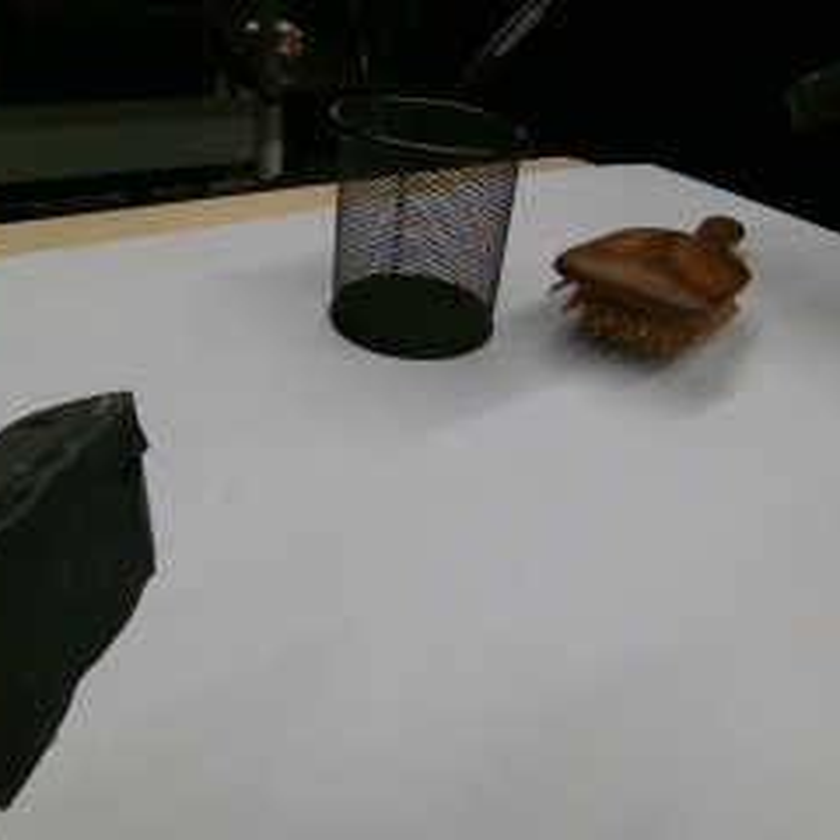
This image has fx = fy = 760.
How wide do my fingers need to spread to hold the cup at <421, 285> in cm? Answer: about 7.5 cm
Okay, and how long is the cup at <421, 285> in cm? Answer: about 12.8 cm
